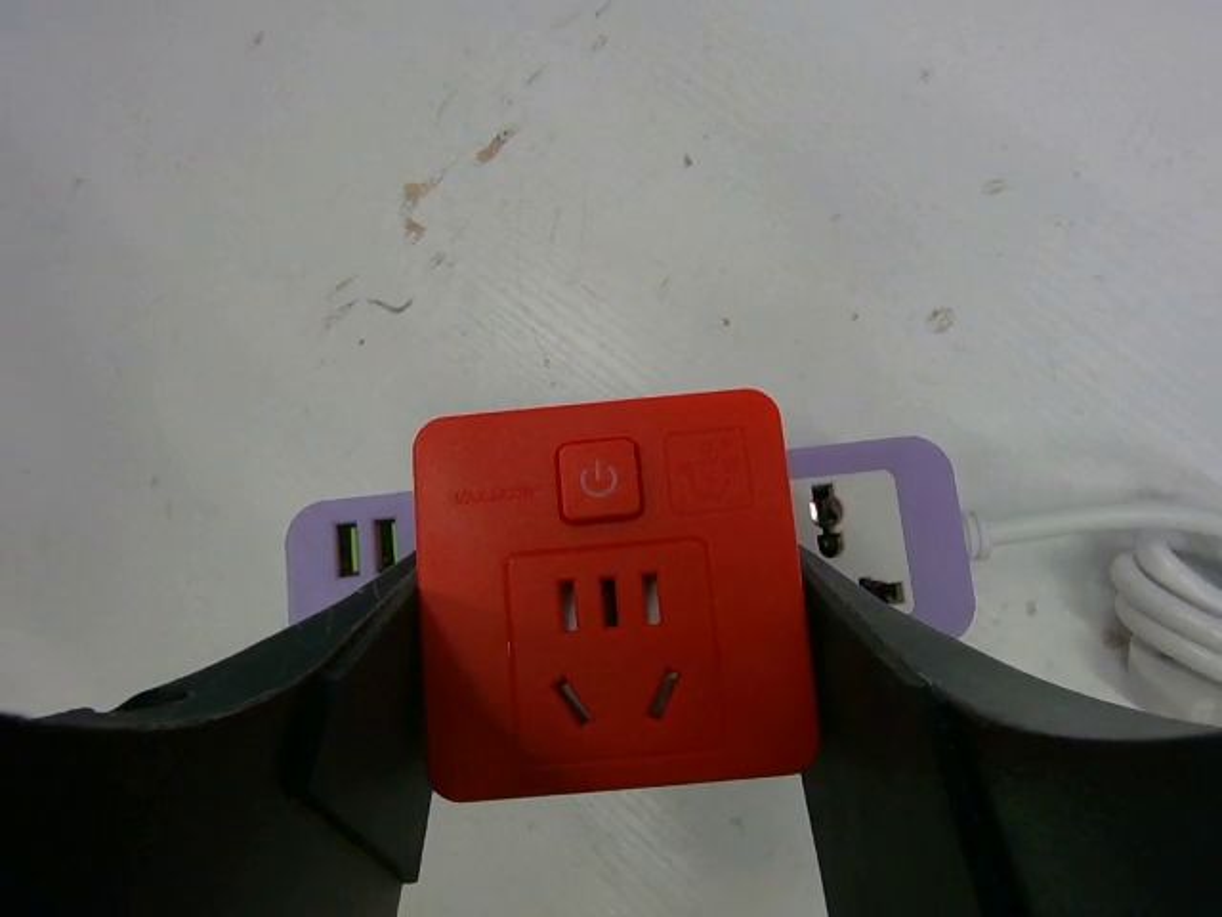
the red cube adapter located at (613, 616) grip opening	5.9 cm
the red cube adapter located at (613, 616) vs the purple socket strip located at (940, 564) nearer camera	The red cube adapter
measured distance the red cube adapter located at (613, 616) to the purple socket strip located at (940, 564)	9.2 cm
